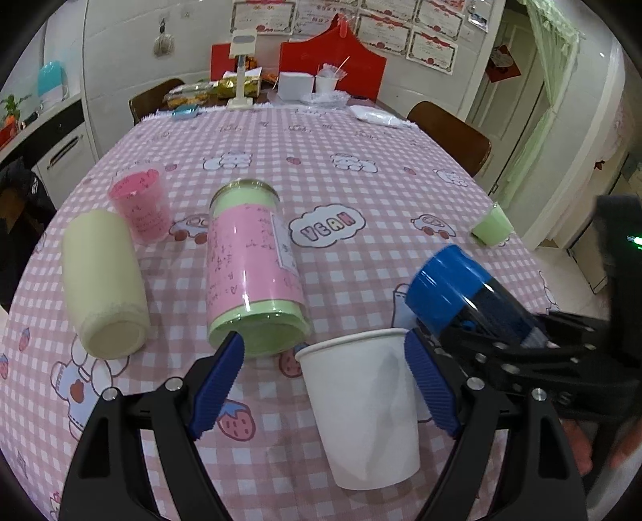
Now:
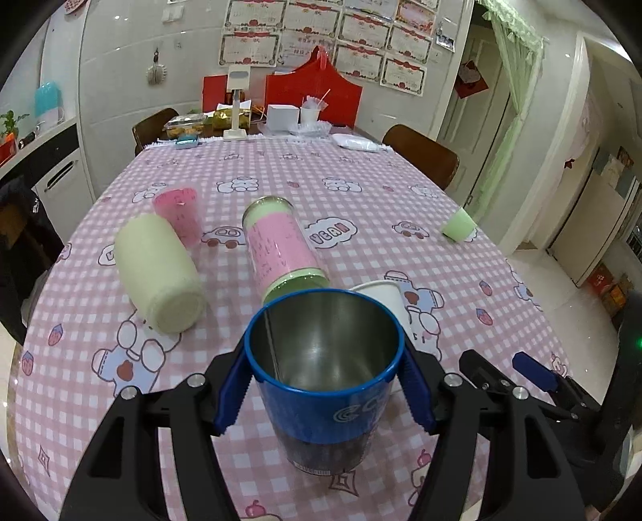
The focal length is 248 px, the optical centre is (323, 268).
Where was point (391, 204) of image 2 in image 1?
[413, 191]
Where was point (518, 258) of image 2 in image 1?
[539, 256]
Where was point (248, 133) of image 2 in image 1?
[254, 102]
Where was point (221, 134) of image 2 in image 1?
[224, 104]
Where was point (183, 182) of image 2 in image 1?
[168, 158]
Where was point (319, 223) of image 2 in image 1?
[317, 212]
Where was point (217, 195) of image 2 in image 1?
[200, 174]
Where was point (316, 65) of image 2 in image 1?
[335, 33]
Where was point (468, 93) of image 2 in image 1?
[500, 78]
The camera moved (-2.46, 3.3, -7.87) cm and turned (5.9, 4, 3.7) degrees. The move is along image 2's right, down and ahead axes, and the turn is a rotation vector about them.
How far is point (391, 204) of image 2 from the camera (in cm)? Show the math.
Same point in image 1: (413, 191)
Lens distortion: too large to triangulate
Depth ≈ 46.3 cm
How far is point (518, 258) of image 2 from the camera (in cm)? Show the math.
Same point in image 1: (539, 256)
Lens distortion: too large to triangulate
Depth ≈ 192.5 cm
